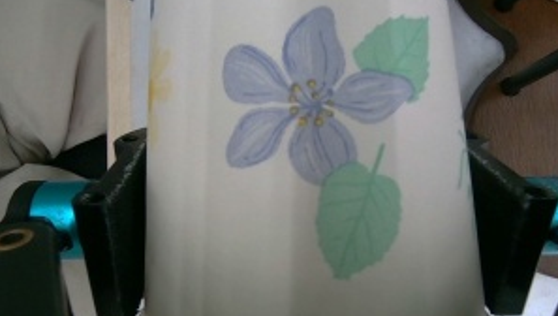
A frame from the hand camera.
- the cup at 307,119 camera distance: 0.054 metres
- closer one (the point at 87,76, the point at 185,301): The point at 185,301
- the point at 406,173 depth from viewpoint: 0.058 metres
- depth at the point at 42,53: 0.331 metres
- relative depth the point at 528,31 wrt the point at 265,266: 0.131 metres
- the cup at 307,119 / the point at 406,173 distance: 0.016 metres
- the point at 265,266 → the point at 42,53 length: 0.351 metres
